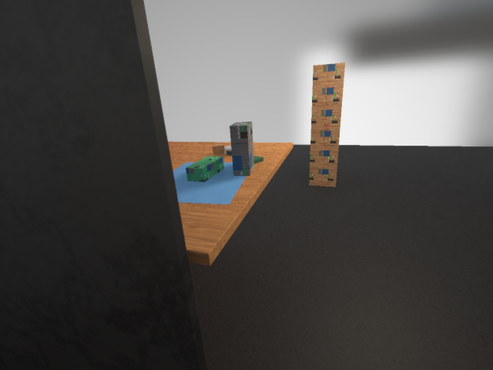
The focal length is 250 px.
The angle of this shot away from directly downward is 69°.
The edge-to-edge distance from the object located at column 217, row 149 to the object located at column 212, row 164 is 214 mm.
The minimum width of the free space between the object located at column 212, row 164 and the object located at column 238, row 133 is 57 mm.
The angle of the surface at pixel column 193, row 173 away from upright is 0°.
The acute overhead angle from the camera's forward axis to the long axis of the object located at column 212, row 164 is 21°.
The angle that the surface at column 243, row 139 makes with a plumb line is 0°.
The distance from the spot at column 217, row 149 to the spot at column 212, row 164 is 332 mm.
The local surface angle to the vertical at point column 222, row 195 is 90°.
